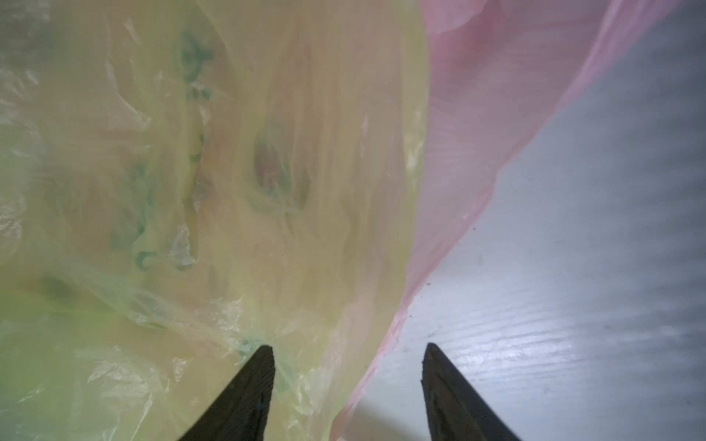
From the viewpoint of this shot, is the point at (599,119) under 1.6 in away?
No

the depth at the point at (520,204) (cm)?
~10.3 cm

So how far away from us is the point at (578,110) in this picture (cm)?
~9.2 cm

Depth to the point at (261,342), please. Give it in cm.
~13.8 cm

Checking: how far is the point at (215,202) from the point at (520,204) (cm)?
~14.4 cm

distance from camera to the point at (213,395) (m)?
~0.148 m

